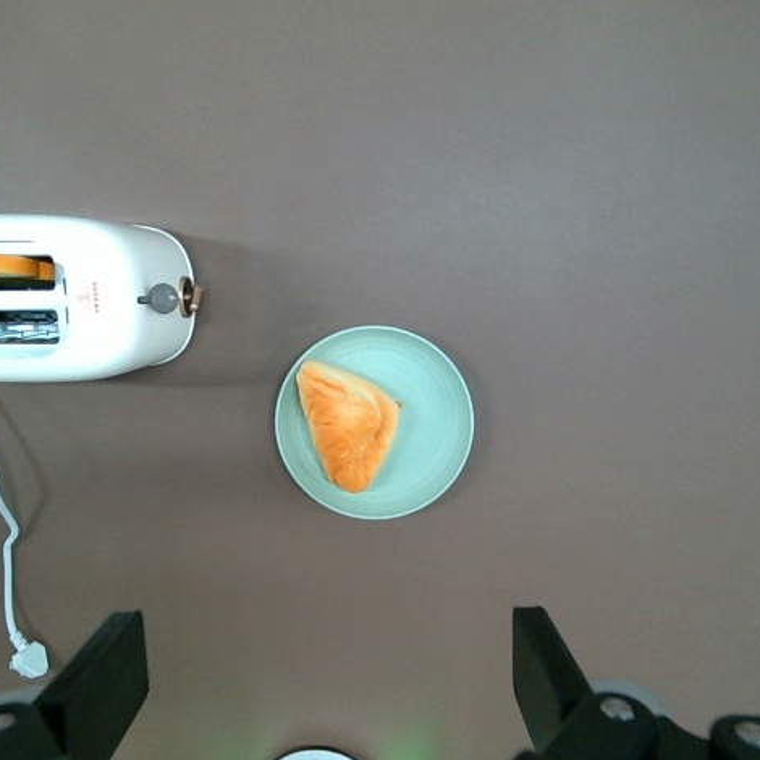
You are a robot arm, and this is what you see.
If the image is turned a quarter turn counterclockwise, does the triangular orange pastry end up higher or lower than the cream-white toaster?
higher
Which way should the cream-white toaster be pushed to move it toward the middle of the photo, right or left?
right
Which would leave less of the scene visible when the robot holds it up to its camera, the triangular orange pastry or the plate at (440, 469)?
the plate
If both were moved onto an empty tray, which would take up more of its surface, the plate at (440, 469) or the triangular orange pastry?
the plate
